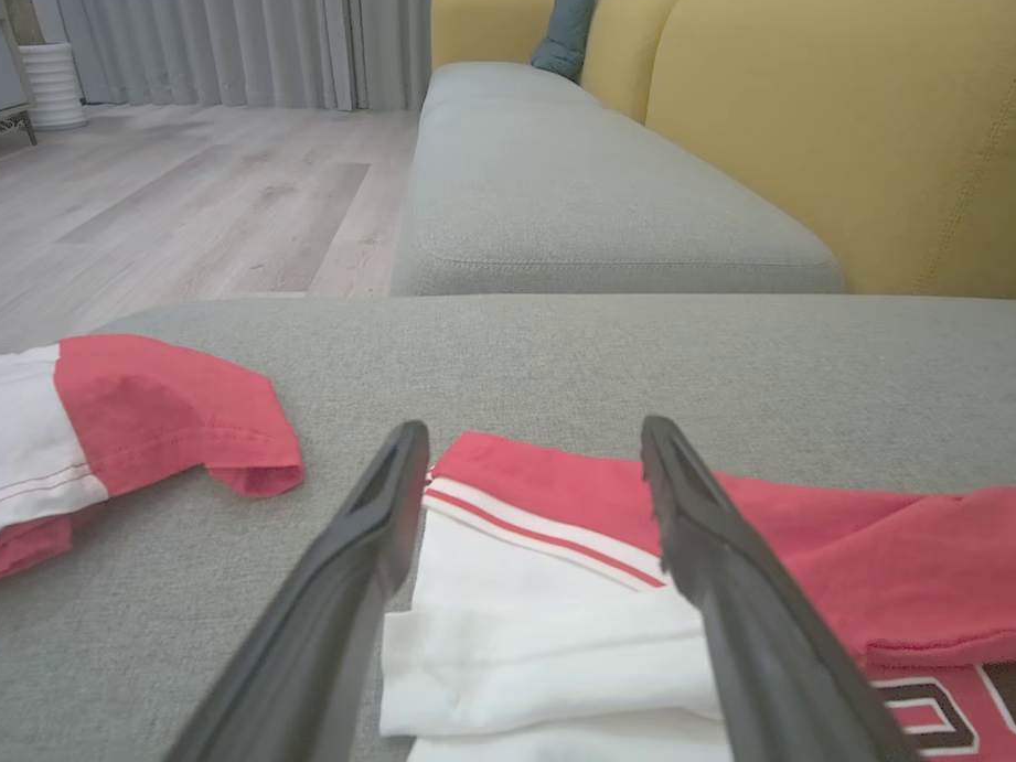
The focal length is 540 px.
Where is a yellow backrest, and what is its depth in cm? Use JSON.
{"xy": [960, 109], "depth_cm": 56.0}
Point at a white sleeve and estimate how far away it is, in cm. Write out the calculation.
Location: (490, 669)
Edges: (542, 608), (550, 719)
Size in pixels = sqrt((550 - 542)^2 + (719 - 608)^2) = 111 px
Real size ≈ 3.4 cm
Distance from the camera = focal length * real size / size in pixels = 540 * 3.4 / 111 = 16.5 cm
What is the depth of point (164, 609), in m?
0.196
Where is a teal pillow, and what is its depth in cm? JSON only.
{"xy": [558, 57], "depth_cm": 216.6}
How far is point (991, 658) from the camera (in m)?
0.185
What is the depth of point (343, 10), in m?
3.003
